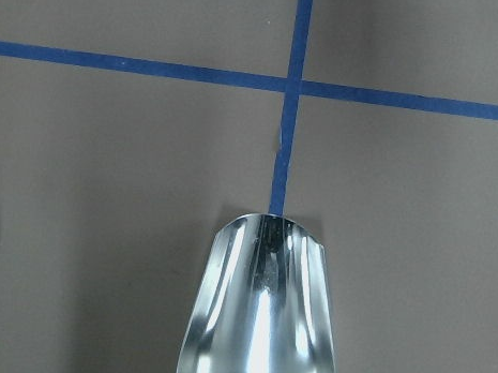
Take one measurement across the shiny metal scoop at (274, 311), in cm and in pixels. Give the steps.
Physical span ≈ 8.7 cm
Endpoints: (193, 311), (328, 311)
Apparent span = 328 - 193 = 135 px
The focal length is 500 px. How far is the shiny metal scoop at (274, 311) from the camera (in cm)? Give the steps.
Depth = focal length * physical span / apparent span = 500 * 8.7 / 135 = 32.2 cm
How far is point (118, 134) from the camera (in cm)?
34.3
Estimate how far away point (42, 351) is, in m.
0.34
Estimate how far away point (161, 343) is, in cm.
34.0
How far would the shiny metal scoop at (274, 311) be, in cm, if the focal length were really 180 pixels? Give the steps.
Depth = focal length * physical span / apparent span = 180 * 8.7 / 135 = 11.6 cm
